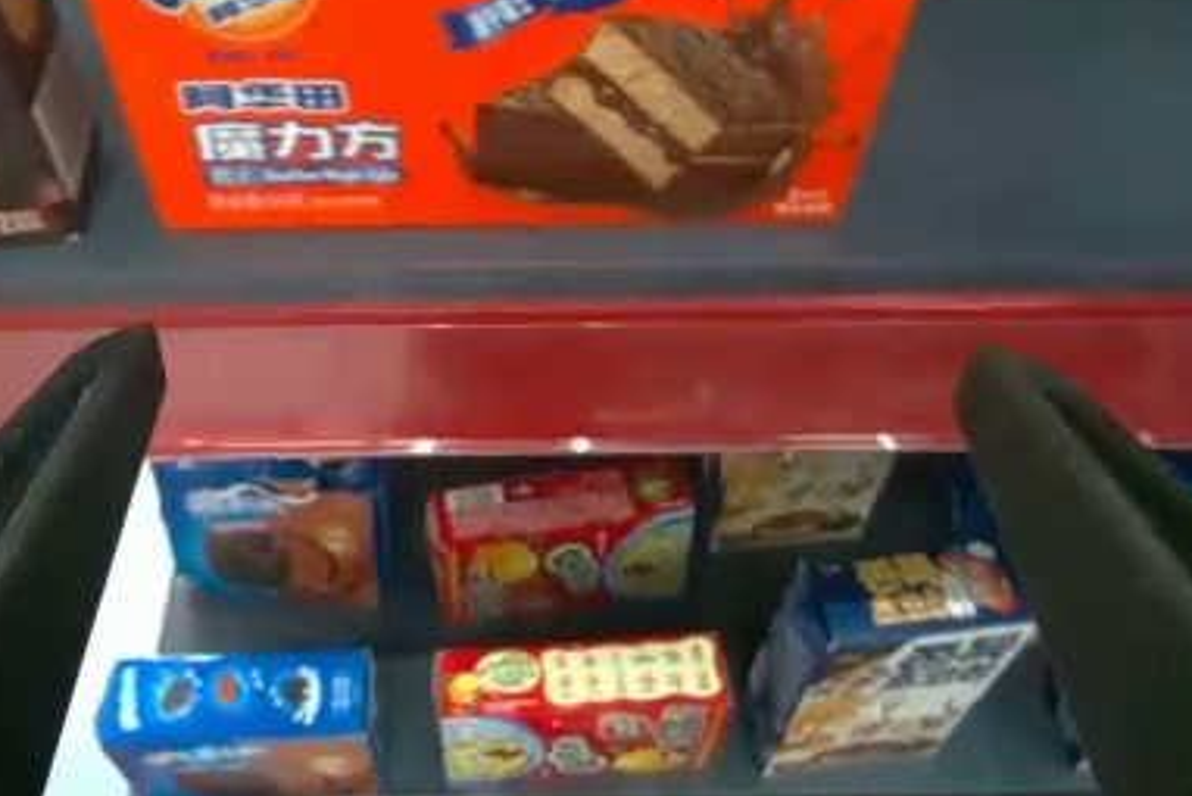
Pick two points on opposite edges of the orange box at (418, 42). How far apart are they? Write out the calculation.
True size ~ 15.7 cm
Edges: (104, 42), (900, 42)
Size in the image = 900 - 104 = 796 px
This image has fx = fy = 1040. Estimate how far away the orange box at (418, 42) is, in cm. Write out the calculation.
Depth = focal length * true size / size in the image = 1040 * 15.7 / 796 = 20.5 cm
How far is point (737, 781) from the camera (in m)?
0.561
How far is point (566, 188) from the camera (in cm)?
23.0
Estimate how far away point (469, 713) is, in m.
0.508
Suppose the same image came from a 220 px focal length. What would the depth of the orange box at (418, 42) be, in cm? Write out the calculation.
Depth = focal length * true size / size in the image = 220 * 15.7 / 796 = 4.3 cm
